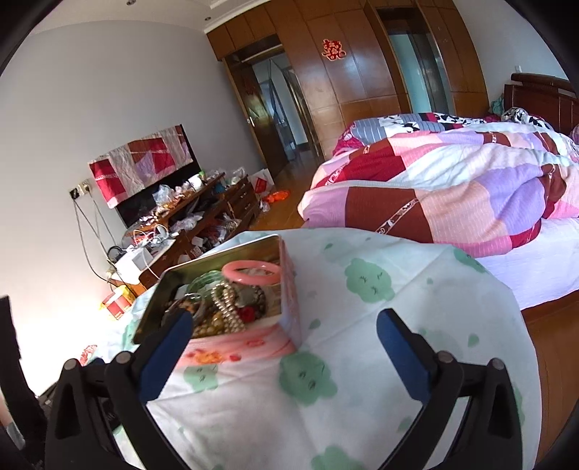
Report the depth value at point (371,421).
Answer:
around 4.4 in
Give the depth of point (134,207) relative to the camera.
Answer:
around 49.6 in
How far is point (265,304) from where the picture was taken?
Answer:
around 9.8 in
